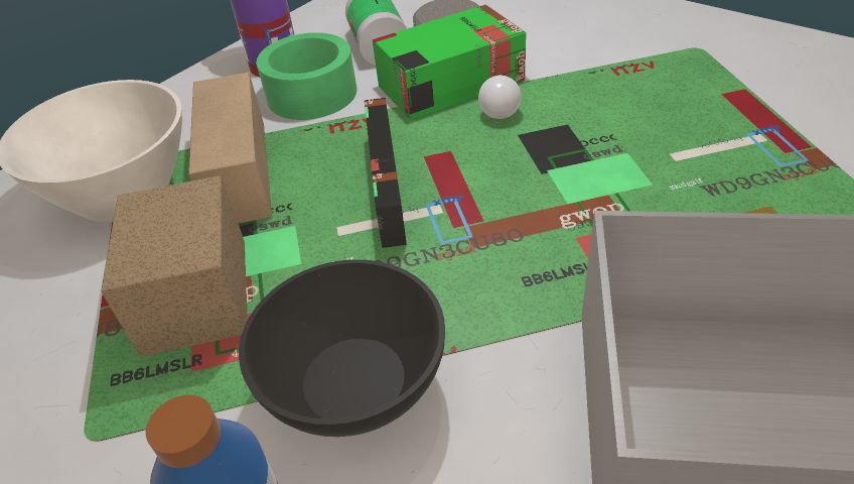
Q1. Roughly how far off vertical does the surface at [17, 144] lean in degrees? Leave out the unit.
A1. 18

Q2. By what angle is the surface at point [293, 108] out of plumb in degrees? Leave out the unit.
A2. 0

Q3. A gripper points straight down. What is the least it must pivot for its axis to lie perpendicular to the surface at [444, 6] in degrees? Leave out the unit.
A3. 0

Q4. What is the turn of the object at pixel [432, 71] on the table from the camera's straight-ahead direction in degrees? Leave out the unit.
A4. 67

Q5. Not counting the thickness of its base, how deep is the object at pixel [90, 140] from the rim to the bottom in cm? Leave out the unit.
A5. 7

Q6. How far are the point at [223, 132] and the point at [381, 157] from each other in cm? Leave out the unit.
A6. 14

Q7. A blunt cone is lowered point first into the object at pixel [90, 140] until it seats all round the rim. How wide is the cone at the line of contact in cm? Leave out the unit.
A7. 15

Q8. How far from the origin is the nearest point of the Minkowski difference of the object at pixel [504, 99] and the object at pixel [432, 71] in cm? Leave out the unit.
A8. 2

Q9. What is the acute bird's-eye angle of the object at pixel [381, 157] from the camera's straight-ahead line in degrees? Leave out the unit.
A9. 3

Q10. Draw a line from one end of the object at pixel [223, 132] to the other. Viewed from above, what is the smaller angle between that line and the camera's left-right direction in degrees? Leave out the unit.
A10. 77

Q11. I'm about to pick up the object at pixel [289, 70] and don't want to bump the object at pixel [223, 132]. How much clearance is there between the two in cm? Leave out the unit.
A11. 2

